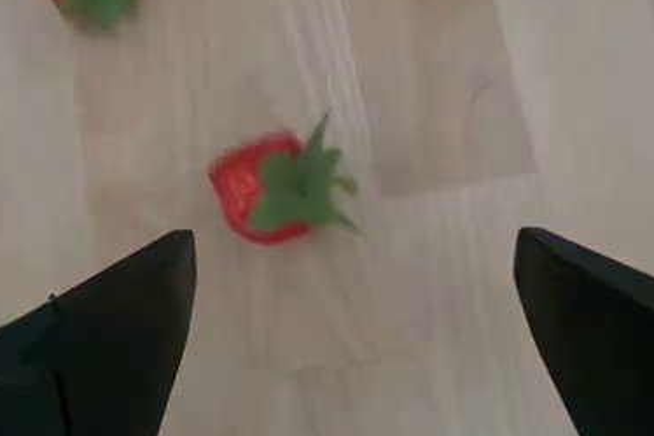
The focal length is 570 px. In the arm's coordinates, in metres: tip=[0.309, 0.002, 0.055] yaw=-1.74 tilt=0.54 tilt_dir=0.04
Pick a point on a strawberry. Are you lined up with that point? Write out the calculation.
Strawberry: pixel (277, 189)
Spot straight below the gripper: (360, 250)
Offset right in the image ≈ -0.022 m
Offset up in the image ≈ 0.017 m
Image right, in the arm's axes = (cos(yaw), sin(yaw)) = (cos(-1.74), sin(-1.74)) = (-0.168, -0.986)
Image up, in the arm's axes = (-sin(yaw), cos(yaw)) = (0.986, -0.168)
Move = offset right · image right + offset up · image up = -0.022 · (-0.168, -0.986) + 0.017 · (0.986, -0.168) = (0.020, 0.019) m
Goal = tip + move = (0.309, 0.002) + (0.020, 0.019) = (0.329, 0.021) m
Length of the move = √(0.020² + 0.019²) = 0.028 m
Lined up (within 0.02 m)? 0.028 ≥ 0.02, so no
